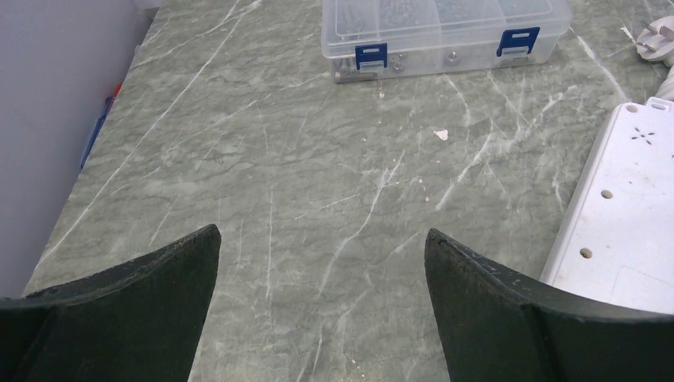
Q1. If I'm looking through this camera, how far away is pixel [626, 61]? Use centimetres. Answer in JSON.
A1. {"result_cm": 29.0}

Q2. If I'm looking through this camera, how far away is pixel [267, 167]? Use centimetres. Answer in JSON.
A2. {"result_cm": 28.5}

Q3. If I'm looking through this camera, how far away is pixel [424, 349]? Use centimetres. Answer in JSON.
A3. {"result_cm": 20.0}

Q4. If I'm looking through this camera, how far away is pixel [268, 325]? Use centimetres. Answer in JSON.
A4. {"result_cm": 21.9}

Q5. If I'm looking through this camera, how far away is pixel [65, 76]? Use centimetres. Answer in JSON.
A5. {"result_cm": 34.7}

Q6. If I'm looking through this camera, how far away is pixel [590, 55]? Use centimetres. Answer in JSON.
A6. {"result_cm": 30.0}

